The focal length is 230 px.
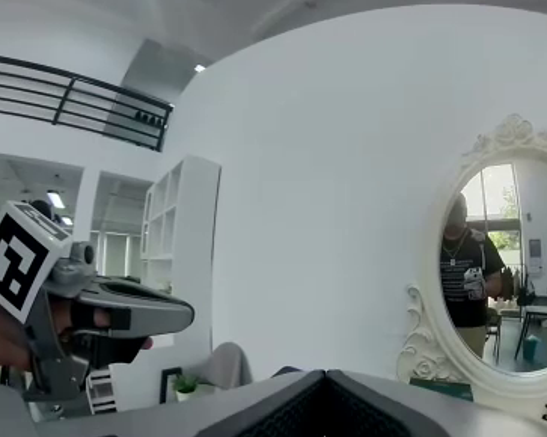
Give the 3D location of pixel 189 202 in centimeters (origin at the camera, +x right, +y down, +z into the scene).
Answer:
(-50.4, -10.0, 139.0)

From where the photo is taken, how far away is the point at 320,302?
762 millimetres

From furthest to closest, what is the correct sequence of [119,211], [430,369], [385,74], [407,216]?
[119,211] > [385,74] > [407,216] > [430,369]

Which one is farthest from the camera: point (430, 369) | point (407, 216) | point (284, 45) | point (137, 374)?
point (284, 45)

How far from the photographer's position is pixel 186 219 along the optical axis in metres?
1.36

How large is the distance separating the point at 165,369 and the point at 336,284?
1.08m

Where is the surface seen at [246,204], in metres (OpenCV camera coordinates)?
(-0.143, -0.076, 1.230)

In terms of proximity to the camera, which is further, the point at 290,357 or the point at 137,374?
the point at 137,374

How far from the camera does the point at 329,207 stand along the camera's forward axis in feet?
2.68

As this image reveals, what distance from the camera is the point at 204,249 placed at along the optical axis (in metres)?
1.40

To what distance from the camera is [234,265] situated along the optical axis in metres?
1.21

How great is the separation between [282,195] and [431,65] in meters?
0.78

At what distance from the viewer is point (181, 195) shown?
137.0 cm

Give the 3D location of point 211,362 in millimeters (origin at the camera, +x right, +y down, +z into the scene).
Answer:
(-377, 774, 1128)

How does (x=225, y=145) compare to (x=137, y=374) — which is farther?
(x=225, y=145)

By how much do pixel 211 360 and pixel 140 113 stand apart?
371.8cm

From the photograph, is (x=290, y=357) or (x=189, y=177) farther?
(x=189, y=177)

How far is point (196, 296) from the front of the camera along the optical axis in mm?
1318

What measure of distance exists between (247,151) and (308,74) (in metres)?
0.52

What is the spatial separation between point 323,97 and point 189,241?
1.04m

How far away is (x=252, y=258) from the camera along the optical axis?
1106 millimetres

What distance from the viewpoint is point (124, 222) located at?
3168 mm

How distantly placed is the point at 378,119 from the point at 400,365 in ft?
2.66
